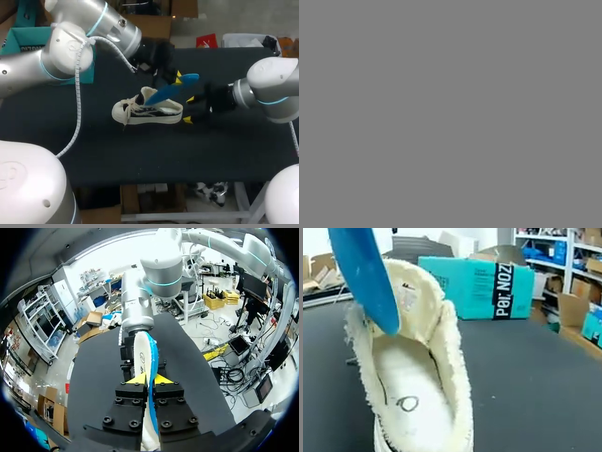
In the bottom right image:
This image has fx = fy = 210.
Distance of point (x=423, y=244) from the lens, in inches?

The camera is 126.3 in from point (x=423, y=244).

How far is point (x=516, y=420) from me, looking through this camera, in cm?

The camera is 20.6 cm from point (x=516, y=420).

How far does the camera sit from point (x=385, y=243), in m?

Depth: 2.981 m.

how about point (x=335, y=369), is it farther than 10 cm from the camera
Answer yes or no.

yes

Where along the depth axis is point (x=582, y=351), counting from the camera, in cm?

Roughly 43.2 cm.

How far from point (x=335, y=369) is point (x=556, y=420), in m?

Approximately 0.296 m.

